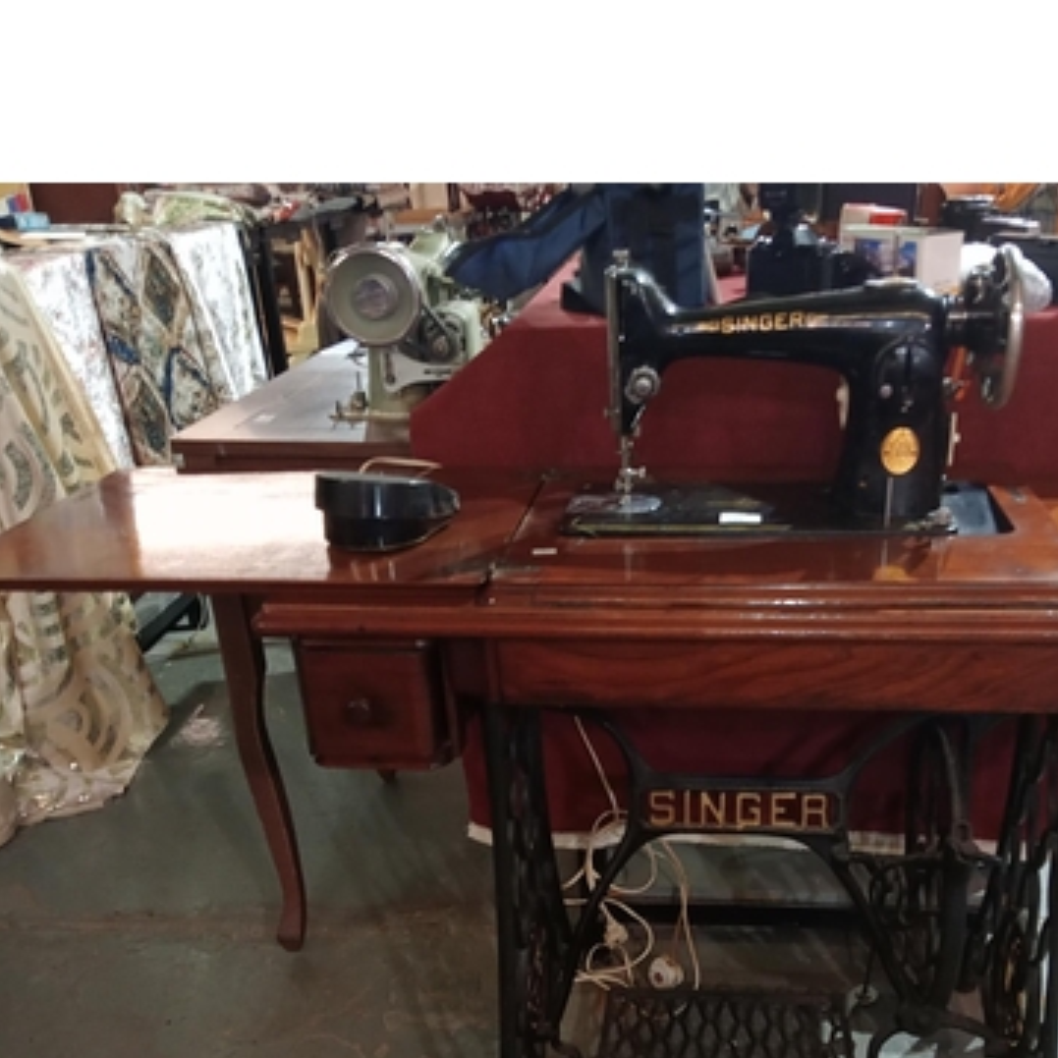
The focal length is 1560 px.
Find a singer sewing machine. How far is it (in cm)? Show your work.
Position in the image: (876, 375)
Endpoints: (611, 422), (1018, 363)
Span in pixels = √((1018 − 611)² + (422 − 363)²) = 411 px
Actual span ≈ 36.7 cm
Distance = focal length × actual span ÷ span in pixels = 1560 × 36.7 ÷ 411 = 139.3 cm
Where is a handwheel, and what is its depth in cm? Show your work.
Position in the image: (1009, 331)
Endpoints: (997, 408), (1012, 246)
Span in pixels = √((1012 − 997)² + (408 − 246)²) = 163 px
Actual span ≈ 14.0 cm
Distance = focal length × actual span ÷ span in pixels = 1560 × 14.0 ÷ 163 = 134.0 cm
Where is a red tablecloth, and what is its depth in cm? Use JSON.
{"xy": [788, 446], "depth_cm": 165.7}
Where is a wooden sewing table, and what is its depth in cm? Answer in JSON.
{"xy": [747, 638], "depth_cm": 128.3}
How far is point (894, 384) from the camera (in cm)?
137.9
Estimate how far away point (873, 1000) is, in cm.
188.4
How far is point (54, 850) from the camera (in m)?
2.248
